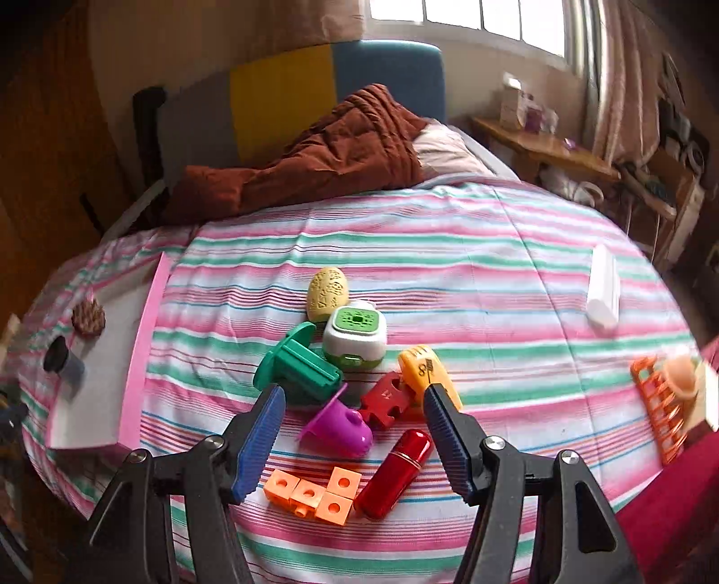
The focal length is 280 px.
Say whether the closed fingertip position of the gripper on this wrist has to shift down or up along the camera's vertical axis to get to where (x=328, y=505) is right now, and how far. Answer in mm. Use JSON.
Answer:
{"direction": "down", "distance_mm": 89}

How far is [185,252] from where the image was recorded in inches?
15.02

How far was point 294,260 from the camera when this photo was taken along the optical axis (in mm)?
346

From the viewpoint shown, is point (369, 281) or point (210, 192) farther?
point (210, 192)

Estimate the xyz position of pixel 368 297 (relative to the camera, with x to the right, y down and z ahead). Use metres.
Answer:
(0.016, -0.017, 0.297)

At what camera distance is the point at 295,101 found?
28.13 inches

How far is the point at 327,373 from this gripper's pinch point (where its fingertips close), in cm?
7.8

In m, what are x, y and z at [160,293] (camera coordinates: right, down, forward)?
(-0.269, -0.028, 0.317)

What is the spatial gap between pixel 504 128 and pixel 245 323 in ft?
3.655

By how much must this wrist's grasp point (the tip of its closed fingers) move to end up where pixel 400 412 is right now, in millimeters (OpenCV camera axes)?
(34, 38, 69)

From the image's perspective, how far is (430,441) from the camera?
17.5 centimetres

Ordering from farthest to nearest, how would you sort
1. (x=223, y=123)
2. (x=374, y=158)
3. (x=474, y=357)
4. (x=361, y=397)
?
(x=223, y=123)
(x=374, y=158)
(x=474, y=357)
(x=361, y=397)

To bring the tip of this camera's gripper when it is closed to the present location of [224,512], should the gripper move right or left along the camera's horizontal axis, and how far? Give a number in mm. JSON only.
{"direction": "left", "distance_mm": 32}

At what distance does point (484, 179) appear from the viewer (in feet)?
1.494

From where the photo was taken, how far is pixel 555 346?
0.231 meters

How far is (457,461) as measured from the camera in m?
0.074

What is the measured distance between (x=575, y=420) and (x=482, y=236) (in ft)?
0.899

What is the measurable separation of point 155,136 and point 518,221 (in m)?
1.351

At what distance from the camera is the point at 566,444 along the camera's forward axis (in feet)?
0.541

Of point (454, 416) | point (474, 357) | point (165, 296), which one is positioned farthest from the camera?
point (165, 296)

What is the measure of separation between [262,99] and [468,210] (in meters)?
0.820

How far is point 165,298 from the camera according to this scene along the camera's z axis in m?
0.319

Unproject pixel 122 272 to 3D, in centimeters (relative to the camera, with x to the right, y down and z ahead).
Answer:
(-39.0, -6.9, 34.2)

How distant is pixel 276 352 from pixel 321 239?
201 millimetres

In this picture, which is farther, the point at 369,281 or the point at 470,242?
the point at 470,242

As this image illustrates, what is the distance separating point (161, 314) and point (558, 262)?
55.1cm

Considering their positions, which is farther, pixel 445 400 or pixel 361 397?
pixel 361 397
